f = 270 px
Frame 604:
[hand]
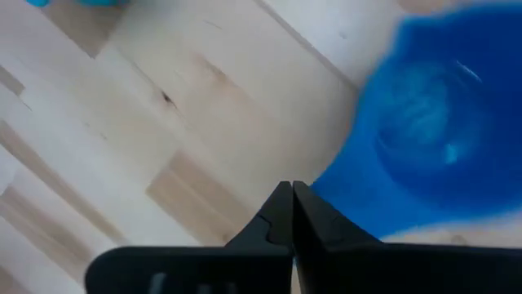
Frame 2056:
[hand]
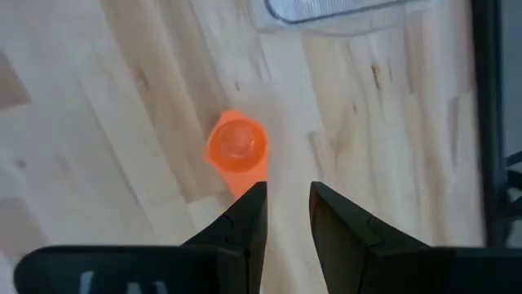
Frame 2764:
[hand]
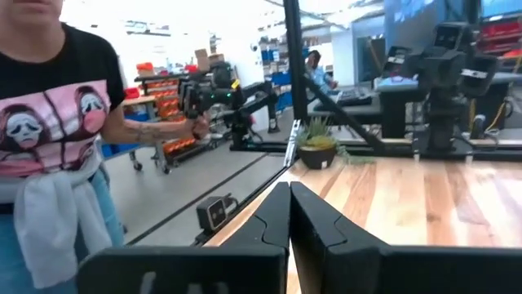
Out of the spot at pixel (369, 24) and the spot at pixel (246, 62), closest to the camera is the spot at pixel (369, 24).
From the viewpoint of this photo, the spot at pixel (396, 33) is 142 cm away.
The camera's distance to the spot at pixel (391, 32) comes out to 149 cm.
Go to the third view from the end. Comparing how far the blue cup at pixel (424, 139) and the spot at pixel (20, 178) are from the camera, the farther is the spot at pixel (20, 178).
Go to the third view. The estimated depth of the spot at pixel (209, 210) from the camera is 45 cm.
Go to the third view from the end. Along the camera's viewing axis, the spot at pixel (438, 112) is 14 cm out.
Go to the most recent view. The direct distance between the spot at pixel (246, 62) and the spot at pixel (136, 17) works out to 198 cm.
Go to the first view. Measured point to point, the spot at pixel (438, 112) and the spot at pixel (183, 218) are 16 cm apart.
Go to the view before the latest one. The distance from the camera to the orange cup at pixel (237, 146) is 28 cm.
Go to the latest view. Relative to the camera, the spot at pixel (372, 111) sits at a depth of 110 cm.
